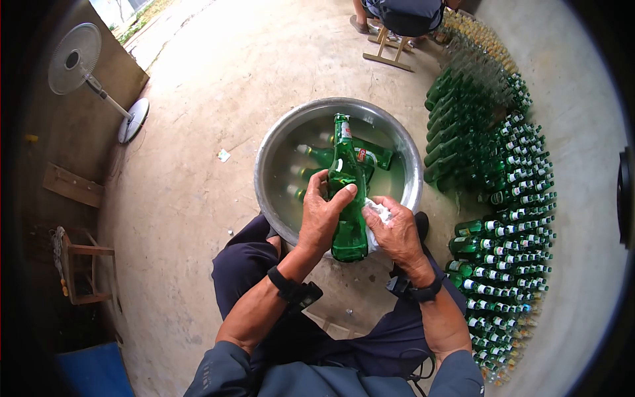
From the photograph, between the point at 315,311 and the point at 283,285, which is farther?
the point at 315,311

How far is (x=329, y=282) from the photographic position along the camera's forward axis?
0.760m

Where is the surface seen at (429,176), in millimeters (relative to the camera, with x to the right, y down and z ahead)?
(471, -102, 819)

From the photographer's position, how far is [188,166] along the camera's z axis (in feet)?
2.821

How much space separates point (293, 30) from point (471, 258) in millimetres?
1713

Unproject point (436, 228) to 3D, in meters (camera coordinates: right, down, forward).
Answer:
(0.506, 0.131, 0.809)

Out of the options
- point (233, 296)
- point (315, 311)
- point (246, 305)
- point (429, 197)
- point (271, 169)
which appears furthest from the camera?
point (429, 197)

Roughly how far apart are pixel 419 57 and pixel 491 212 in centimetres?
110.2

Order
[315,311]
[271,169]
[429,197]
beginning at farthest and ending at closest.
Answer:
[429,197] → [315,311] → [271,169]

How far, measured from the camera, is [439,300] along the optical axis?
266 mm

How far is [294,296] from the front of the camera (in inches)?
12.41

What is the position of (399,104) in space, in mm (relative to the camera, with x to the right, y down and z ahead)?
(393, -496, 926)

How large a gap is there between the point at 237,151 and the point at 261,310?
0.780 m

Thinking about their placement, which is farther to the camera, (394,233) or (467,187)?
(467,187)

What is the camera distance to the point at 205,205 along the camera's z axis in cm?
81.8

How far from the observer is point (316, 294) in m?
0.341

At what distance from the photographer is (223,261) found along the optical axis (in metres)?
0.326

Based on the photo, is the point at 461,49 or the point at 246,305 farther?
the point at 461,49

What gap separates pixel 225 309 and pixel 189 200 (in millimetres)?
705

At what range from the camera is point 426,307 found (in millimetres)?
284

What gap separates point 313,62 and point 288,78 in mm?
191

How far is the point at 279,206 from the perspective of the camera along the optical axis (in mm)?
548

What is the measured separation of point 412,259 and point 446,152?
0.624m
